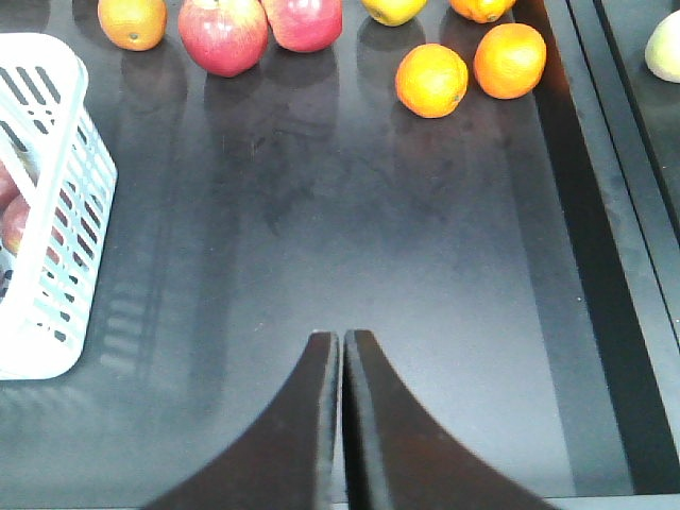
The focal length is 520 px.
the spot at pixel [602, 313] z distance from camera ... 18 in.
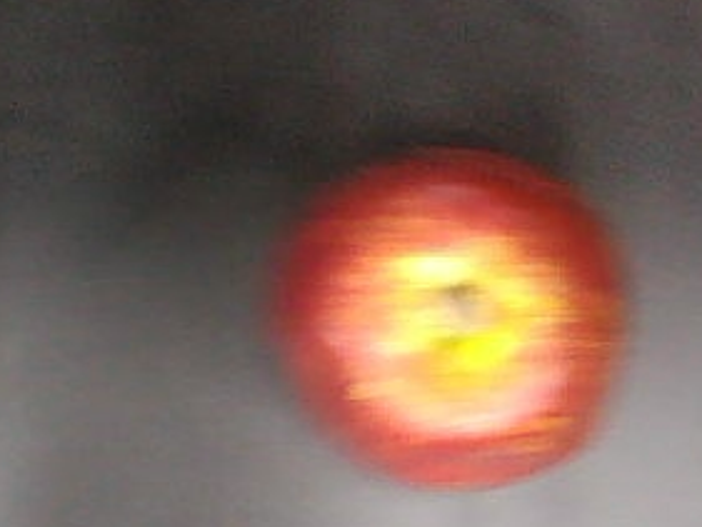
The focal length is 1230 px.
the spot at pixel [3, 166] z distance from camera ... 12 in.
